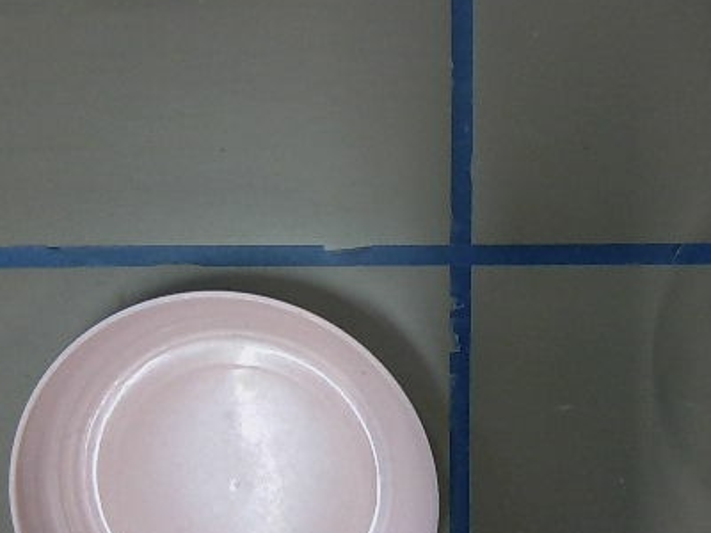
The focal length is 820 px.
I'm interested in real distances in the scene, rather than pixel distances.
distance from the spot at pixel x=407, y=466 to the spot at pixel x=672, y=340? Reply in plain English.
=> Somewhere around 0.142 metres.
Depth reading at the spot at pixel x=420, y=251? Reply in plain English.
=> That's 0.392 metres.
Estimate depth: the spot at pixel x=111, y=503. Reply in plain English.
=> It's roughly 0.425 metres from the lens.
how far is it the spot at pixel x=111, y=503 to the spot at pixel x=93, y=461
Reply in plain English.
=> The distance is about 0.024 metres.
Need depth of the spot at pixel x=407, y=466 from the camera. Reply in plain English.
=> Around 0.398 metres.
